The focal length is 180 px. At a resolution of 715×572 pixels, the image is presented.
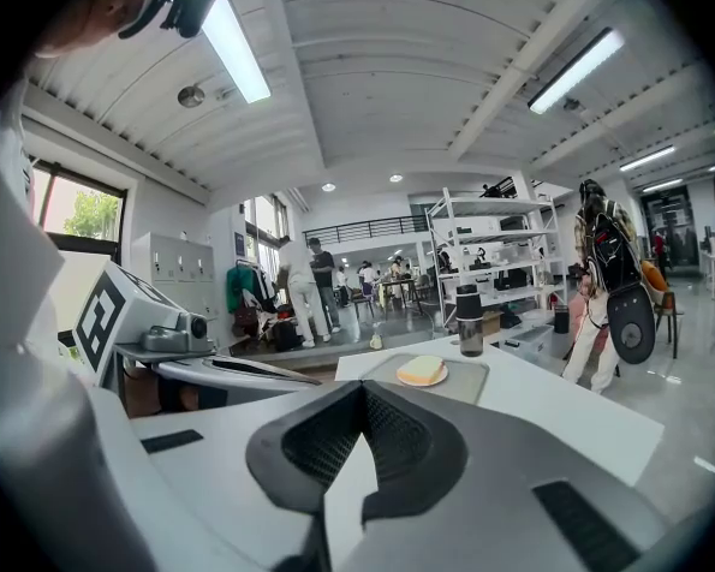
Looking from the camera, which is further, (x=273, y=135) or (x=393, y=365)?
(x=273, y=135)

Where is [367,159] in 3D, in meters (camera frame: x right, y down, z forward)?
(0.122, -1.805, 2.295)

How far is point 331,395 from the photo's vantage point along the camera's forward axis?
0.084 m

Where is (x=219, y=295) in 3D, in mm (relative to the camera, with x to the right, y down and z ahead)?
(-2179, 129, 2495)

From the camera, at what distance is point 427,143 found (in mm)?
2124

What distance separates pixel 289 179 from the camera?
7.480ft

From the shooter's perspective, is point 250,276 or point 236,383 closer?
point 236,383

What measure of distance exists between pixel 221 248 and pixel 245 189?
1104 mm

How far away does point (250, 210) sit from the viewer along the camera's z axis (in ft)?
14.113

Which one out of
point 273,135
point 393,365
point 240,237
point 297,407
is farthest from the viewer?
point 240,237

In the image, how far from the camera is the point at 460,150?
2.010 metres

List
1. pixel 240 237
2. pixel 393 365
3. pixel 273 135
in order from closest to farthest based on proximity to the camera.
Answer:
pixel 393 365 → pixel 273 135 → pixel 240 237

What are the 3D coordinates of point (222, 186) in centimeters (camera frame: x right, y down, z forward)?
(-211.6, -155.9, 230.6)

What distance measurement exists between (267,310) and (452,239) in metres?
3.474

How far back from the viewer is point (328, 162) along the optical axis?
2.278 m

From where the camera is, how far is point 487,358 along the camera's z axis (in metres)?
0.502

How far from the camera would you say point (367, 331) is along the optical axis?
2962 millimetres

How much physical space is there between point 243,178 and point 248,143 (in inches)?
29.75

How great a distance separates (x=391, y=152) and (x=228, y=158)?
2194mm

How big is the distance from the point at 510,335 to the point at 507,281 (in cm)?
180.2

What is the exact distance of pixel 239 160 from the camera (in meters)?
1.883

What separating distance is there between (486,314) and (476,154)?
252.5 cm

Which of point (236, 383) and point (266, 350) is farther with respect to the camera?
point (266, 350)
